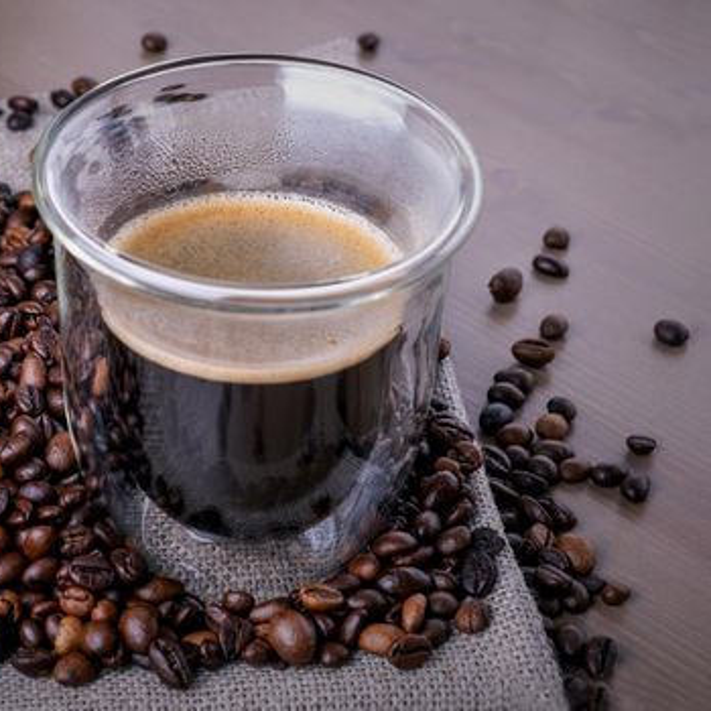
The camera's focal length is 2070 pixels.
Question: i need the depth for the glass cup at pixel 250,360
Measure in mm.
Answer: Looks like 378 millimetres.

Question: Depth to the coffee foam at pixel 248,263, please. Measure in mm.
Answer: 405 millimetres.

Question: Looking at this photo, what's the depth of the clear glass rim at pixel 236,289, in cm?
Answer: Somewhere near 36 centimetres.

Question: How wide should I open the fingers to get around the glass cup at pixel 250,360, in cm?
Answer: 7 centimetres or so.

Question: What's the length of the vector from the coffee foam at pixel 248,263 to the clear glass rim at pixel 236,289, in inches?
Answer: Approximately 2 inches.

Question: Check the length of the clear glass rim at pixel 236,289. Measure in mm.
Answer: around 77 millimetres

